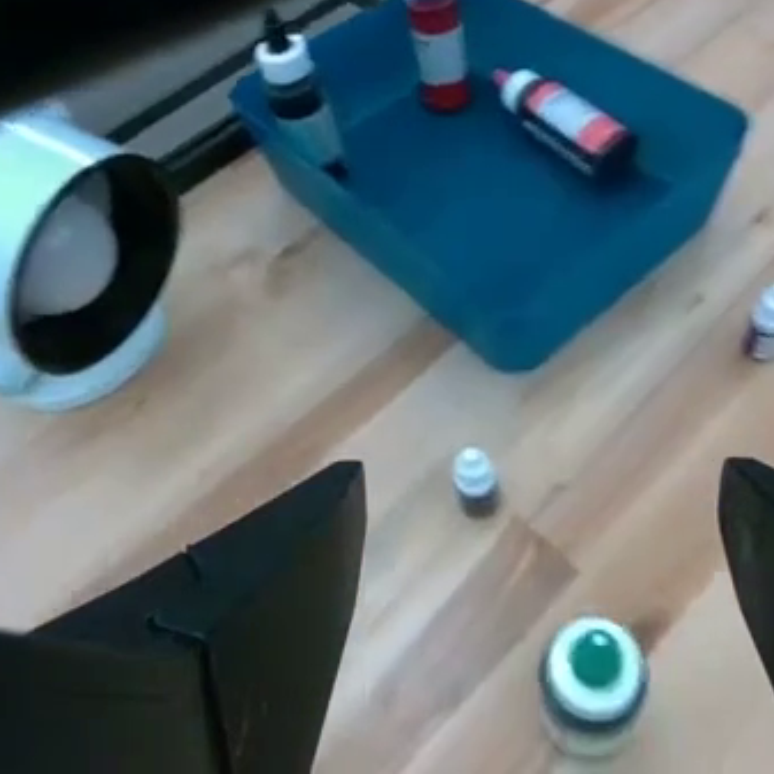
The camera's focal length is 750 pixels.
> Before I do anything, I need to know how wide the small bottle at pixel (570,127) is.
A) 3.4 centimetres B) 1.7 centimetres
A)
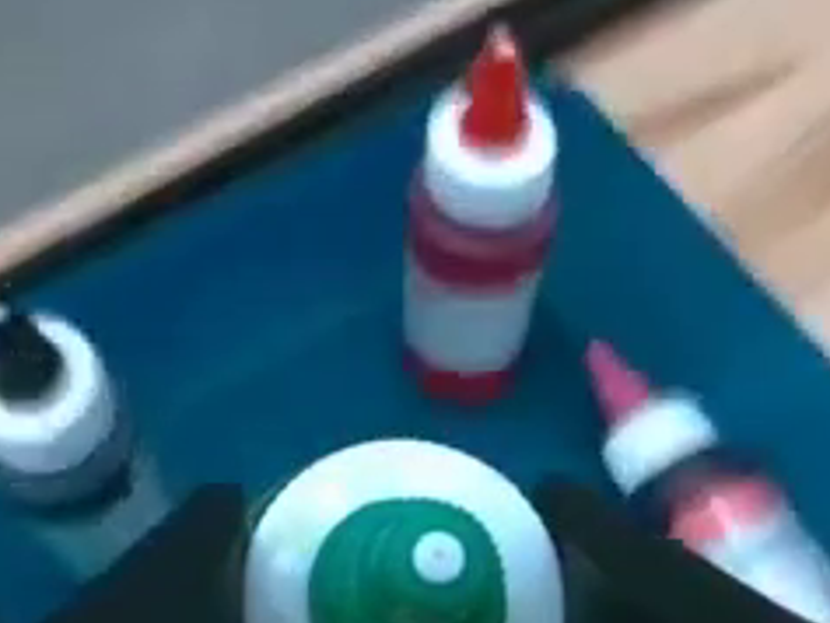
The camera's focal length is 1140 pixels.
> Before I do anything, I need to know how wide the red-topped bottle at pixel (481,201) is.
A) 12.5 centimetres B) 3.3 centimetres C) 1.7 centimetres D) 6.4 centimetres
B)
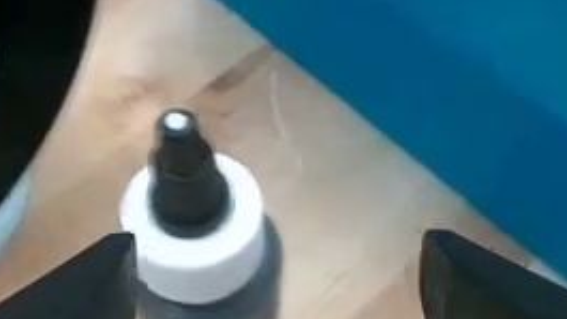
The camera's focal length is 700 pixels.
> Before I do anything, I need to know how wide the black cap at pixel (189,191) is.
1.1 centimetres.
